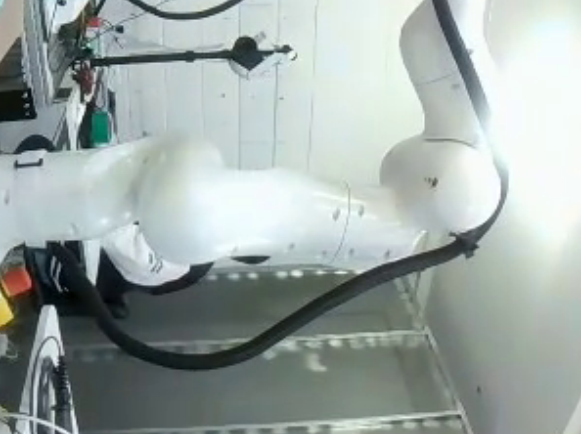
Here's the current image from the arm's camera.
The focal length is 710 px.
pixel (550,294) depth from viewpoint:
2.64 m
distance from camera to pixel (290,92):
3.18 m
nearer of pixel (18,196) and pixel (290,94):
Pixel (18,196)
